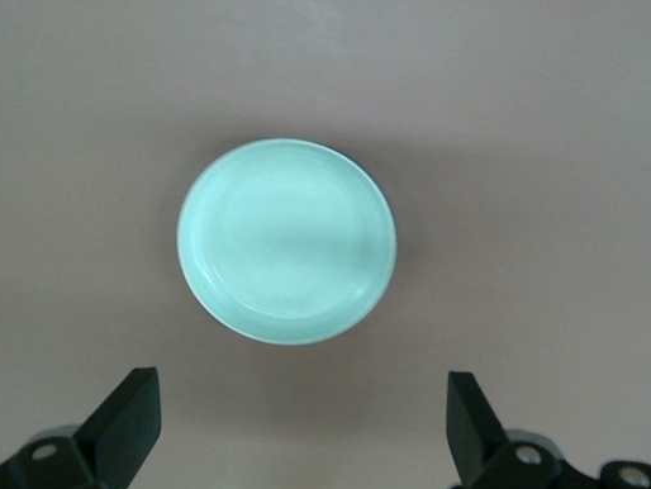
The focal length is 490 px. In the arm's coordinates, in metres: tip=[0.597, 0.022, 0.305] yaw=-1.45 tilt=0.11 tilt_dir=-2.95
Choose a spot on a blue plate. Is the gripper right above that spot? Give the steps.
Blue plate: at (288, 232)
Where the gripper would land: (322, 194)
Error right in the image ~ -0.034 m
Error up in the image ~ -0.036 m
Image right, in the arm's axes = (cos(yaw), sin(yaw)) = (cos(-1.45), sin(-1.45)) = (0.121, -0.993)
Image up, in the arm's axes = (-sin(yaw), cos(yaw)) = (0.993, 0.121)
Move = error right * image right + error up * image up = -0.034 * (0.121, -0.993) + (-0.036) * (0.993, 0.121) = (-0.040, 0.029) m
Goal = tip + move = (0.597, 0.022) + (-0.040, 0.029) = (0.557, 0.051) m
Length of the move = sqrt((-0.040)**2 + 0.029**2) = 0.049 m
Lined up (within 0.02 m)? 0.049 >= 0.02, so no
